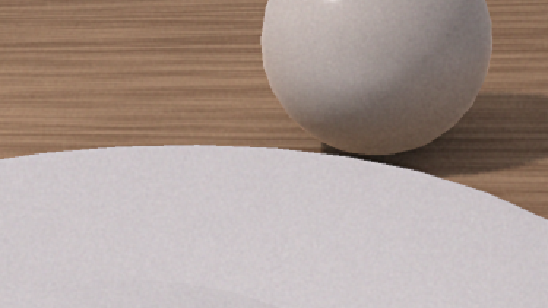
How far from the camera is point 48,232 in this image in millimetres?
356

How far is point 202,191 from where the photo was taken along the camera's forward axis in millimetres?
362

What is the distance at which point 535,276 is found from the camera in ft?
0.97

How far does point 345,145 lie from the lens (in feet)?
1.30

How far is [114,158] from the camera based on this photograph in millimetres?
381

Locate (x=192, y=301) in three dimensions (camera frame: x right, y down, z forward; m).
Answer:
(-0.020, 0.036, 0.323)

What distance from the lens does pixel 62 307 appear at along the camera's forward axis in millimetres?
326

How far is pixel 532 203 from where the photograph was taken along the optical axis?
0.37 m

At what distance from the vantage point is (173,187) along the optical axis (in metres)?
0.37

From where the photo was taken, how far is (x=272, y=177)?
0.36 meters
